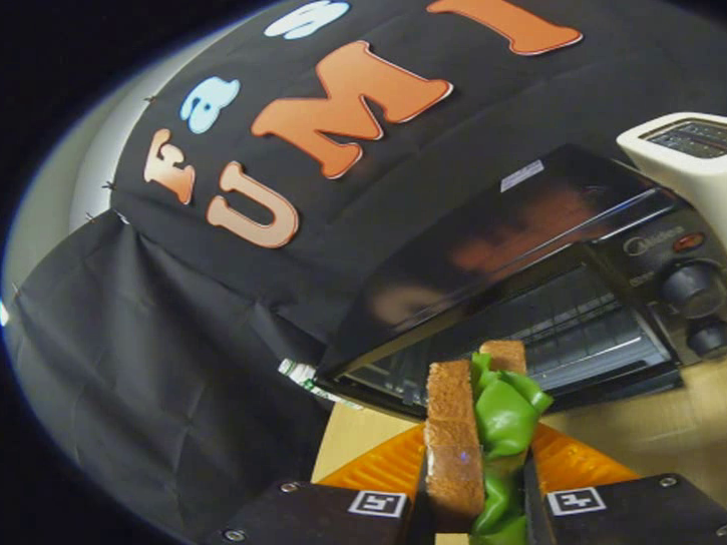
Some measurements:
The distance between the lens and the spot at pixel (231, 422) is 979 mm.
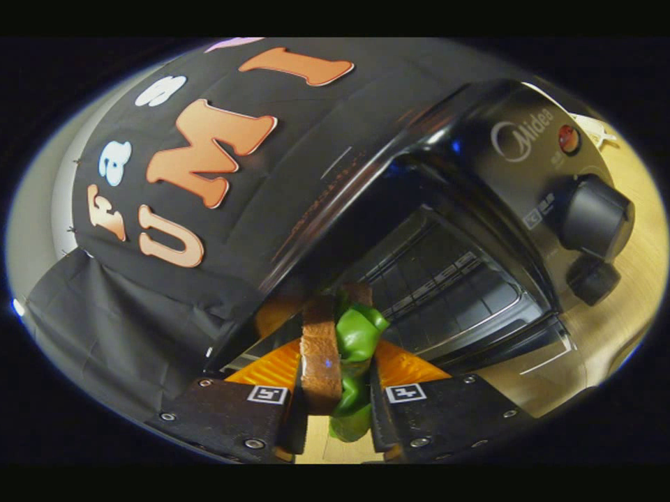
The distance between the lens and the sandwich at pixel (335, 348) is 92 mm.
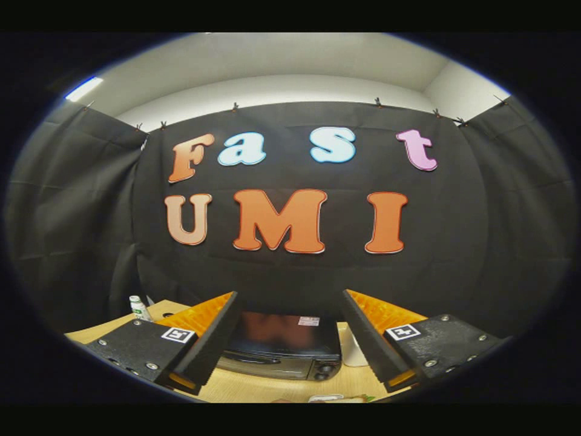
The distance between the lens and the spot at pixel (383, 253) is 717 mm.
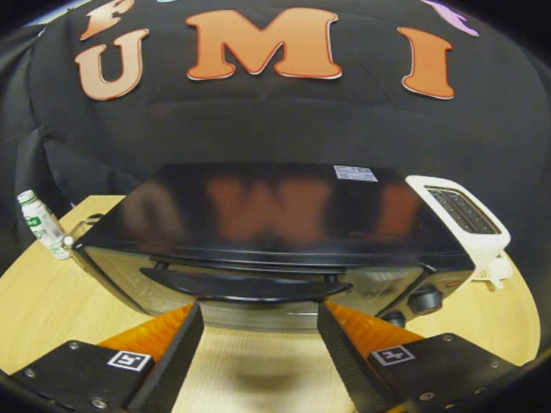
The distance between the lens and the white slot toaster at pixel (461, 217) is 294 mm.
